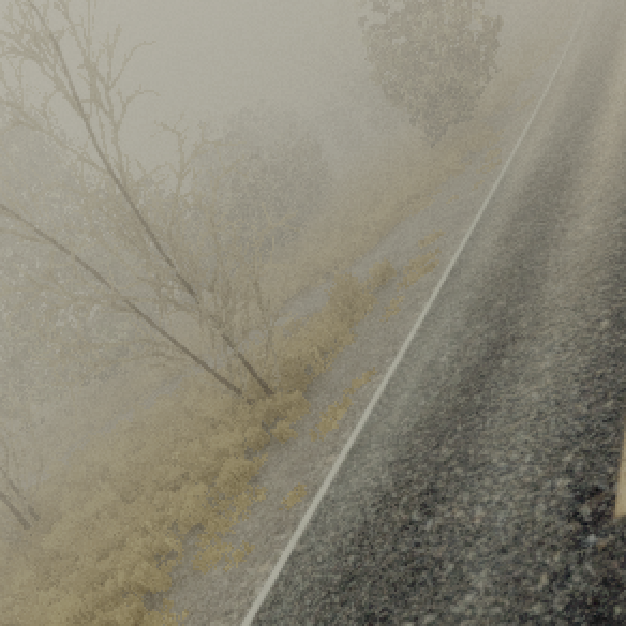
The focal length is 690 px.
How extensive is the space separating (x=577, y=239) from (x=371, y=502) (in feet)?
17.0

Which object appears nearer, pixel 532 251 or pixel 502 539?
pixel 502 539

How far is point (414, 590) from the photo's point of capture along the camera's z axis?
5684mm

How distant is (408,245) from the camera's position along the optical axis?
17.6 metres

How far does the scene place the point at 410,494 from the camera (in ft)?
23.1

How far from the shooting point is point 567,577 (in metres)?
4.94

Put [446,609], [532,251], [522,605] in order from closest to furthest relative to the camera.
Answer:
[522,605], [446,609], [532,251]

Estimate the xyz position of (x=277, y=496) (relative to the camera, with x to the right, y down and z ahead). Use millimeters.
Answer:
(-527, 2519, 9376)

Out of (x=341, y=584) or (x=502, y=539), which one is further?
(x=341, y=584)

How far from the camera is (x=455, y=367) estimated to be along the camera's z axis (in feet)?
29.8

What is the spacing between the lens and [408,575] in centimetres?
590

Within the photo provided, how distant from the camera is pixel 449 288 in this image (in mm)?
12195

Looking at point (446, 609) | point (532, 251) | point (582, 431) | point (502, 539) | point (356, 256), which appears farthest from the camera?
point (356, 256)

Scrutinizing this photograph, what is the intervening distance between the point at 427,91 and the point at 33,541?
19.9m

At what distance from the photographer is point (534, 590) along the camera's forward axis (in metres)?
4.99

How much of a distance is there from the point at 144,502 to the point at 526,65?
28386 millimetres

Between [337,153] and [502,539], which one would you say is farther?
[337,153]

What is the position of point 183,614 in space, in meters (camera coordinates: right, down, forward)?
(-1.55, 3.58, 7.85)

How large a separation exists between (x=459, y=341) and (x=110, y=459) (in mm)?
9306

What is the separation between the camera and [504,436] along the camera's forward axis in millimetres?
6954

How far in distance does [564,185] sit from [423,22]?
1305 centimetres

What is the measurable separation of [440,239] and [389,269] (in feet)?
4.57
